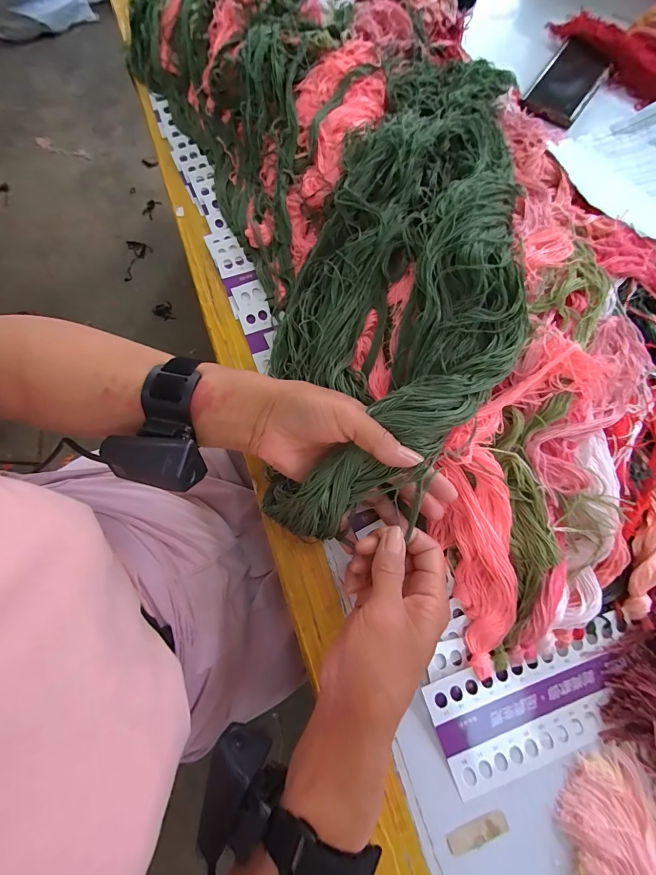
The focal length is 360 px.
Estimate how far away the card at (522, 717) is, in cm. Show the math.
Opposite edges: (428, 710), (621, 634)
Real size ≈ 16.6 cm
Apparent size = √((621 − 428)² + (710 − 634)²) = 207 px
Depth = focal length × real size ÷ apparent size = 360 × 16.6 ÷ 207 = 28.9 cm
